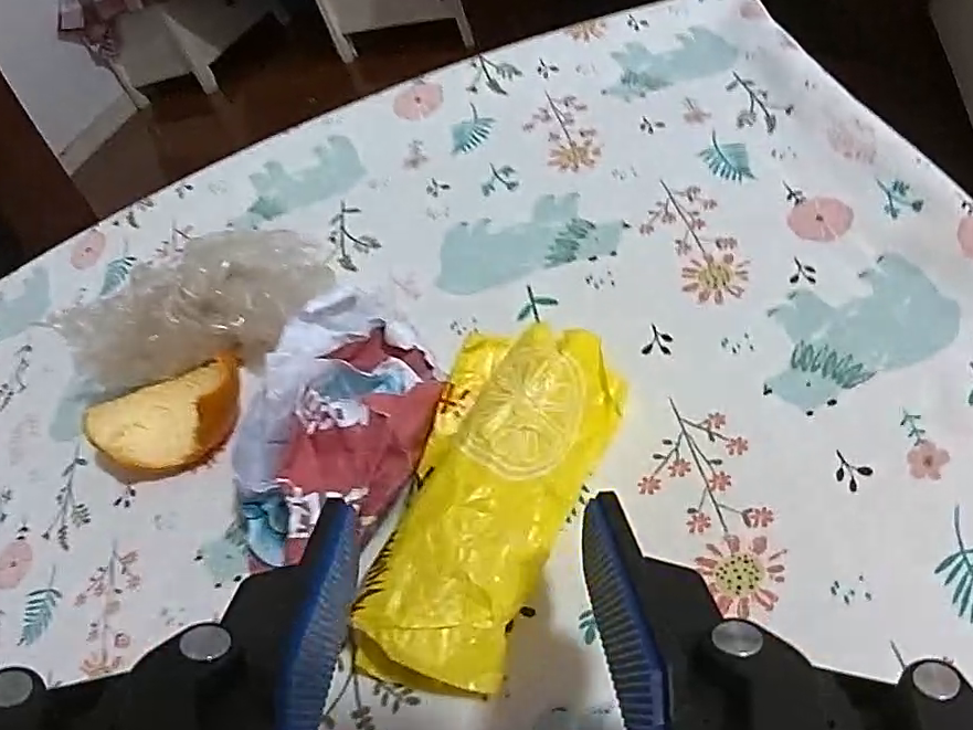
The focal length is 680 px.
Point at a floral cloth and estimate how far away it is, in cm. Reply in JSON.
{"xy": [880, 433], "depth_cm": 14.5}
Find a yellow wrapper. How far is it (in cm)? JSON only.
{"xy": [464, 558], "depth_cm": 13.5}
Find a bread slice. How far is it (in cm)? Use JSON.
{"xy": [176, 423], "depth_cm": 20.4}
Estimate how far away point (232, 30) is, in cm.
184.4
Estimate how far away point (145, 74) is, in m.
1.857
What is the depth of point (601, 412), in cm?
16.4
